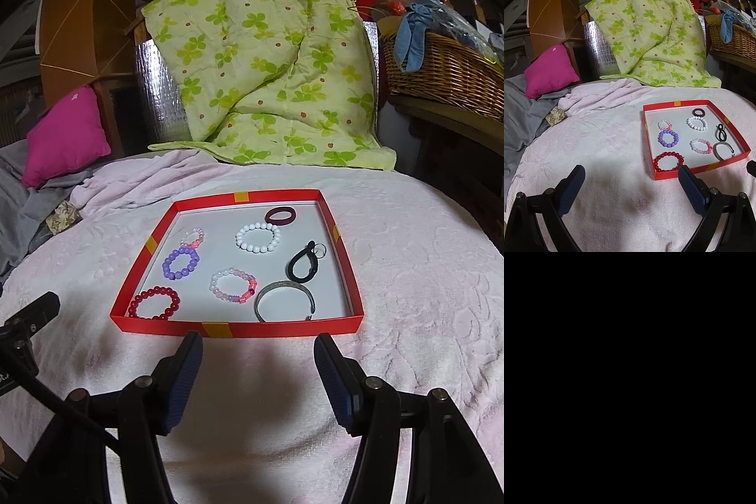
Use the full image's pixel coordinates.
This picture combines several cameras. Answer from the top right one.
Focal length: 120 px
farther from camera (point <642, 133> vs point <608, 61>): point <608, 61>
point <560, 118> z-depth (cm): 52.8
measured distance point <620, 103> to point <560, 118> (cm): 31.6
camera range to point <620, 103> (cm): 55.4
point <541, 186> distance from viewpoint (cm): 22.8
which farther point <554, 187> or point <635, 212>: point <554, 187>
